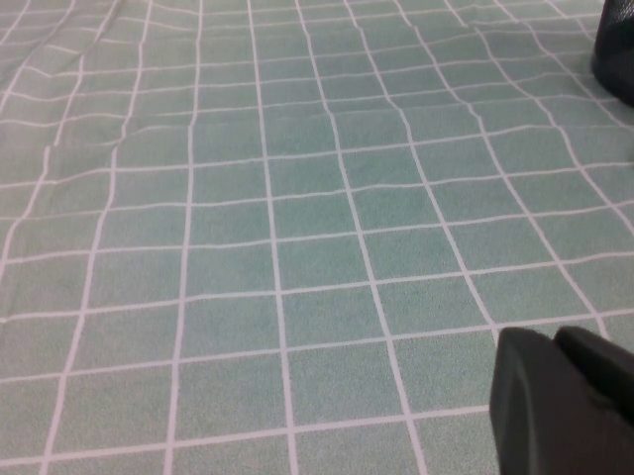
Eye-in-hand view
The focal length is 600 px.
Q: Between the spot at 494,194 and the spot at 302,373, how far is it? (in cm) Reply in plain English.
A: The estimated distance from the spot at 494,194 to the spot at 302,373 is 17 cm.
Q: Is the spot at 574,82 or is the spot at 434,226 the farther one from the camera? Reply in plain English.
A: Comparing the spot at 434,226 and the spot at 574,82, the more distant object is the spot at 574,82.
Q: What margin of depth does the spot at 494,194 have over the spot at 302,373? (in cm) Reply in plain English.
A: The spot at 494,194 sits deeper in the scene than the spot at 302,373, by 9 cm.
